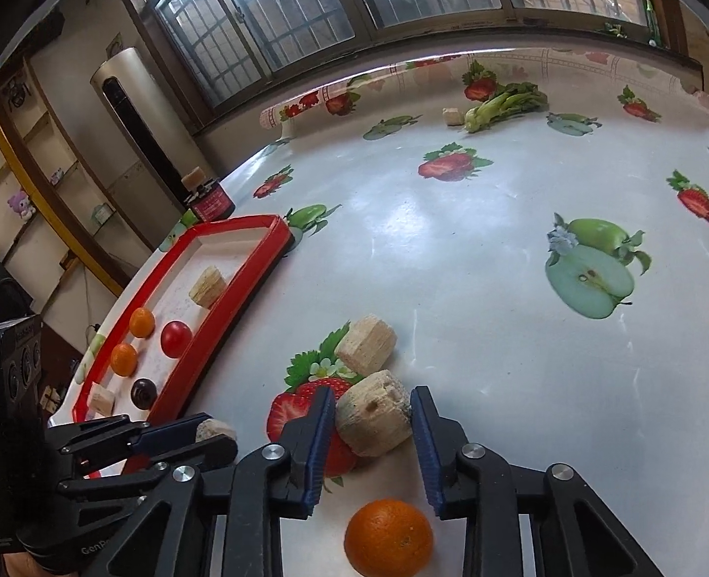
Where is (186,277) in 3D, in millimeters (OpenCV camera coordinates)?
(-211, -18, 340)

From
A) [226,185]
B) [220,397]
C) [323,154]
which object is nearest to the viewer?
[220,397]

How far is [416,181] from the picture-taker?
0.275 meters

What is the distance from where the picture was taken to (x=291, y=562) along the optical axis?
102 mm

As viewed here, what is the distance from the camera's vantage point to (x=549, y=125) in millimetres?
276

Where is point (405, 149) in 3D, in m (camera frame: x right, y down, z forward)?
(0.060, -0.169, 0.339)

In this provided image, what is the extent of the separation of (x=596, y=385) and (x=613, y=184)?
0.629ft

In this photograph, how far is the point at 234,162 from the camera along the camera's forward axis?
1.858 meters

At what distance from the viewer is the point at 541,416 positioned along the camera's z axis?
4.31 inches

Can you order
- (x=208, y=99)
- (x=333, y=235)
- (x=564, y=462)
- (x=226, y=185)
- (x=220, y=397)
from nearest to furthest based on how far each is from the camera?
(x=564, y=462) < (x=220, y=397) < (x=333, y=235) < (x=226, y=185) < (x=208, y=99)

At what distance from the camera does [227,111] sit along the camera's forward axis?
154.4 centimetres

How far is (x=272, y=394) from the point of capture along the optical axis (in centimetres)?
17.6

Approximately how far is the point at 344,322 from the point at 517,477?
0.141 meters

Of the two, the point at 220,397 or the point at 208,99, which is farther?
the point at 208,99

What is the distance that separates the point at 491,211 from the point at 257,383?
20.7 centimetres

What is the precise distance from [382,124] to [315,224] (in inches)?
10.65

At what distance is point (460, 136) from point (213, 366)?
0.354 m

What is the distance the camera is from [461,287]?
0.572ft

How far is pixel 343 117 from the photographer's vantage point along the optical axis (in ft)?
1.697

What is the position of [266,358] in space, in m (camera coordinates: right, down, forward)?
(-0.061, 0.047, 0.198)

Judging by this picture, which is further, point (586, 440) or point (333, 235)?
point (333, 235)

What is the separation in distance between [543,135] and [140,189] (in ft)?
7.596

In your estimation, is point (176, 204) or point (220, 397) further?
point (176, 204)
